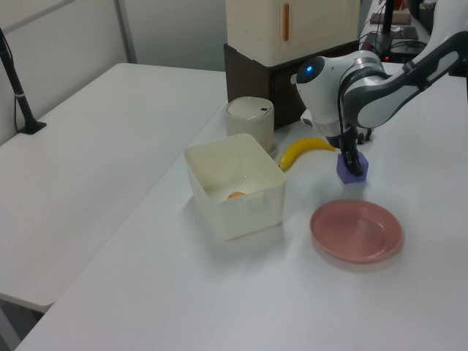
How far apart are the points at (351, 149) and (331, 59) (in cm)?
24.3
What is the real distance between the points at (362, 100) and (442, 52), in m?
0.159
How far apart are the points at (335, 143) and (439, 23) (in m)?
0.346
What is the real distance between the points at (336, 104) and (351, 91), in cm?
8.0
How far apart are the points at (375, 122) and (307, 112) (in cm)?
22.8
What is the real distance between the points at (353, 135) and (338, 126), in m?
0.070
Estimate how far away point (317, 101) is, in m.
0.943
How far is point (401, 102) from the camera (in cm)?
85.6
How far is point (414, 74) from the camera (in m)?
0.820
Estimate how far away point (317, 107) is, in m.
0.956
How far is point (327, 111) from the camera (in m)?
0.967
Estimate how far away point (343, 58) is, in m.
0.924
